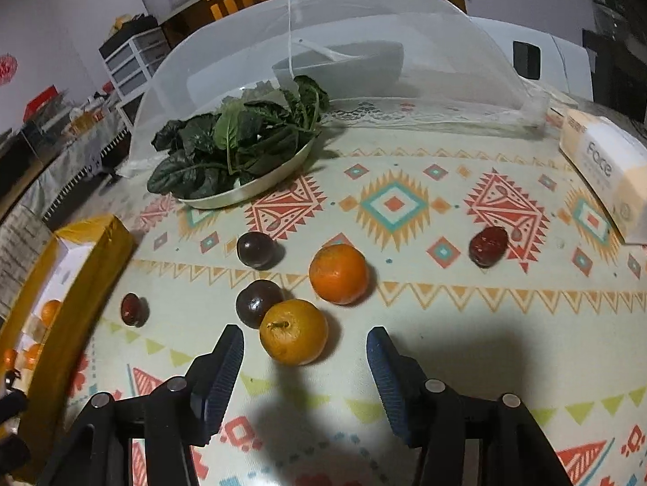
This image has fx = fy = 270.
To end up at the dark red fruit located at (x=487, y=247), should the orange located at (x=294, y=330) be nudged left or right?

right

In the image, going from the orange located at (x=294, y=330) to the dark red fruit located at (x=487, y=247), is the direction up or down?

up

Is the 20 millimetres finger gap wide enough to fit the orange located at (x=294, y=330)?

No.

